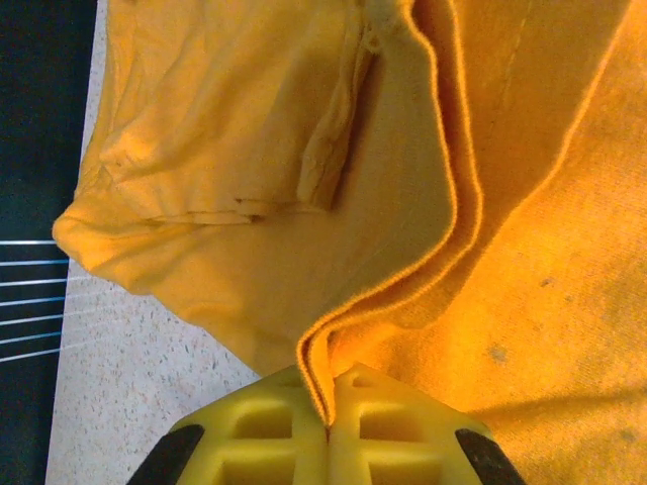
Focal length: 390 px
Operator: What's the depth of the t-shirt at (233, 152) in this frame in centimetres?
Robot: 16.7
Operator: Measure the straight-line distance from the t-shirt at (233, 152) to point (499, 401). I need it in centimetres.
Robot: 13.3
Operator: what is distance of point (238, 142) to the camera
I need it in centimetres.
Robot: 16.6
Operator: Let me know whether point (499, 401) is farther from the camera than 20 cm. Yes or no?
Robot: no
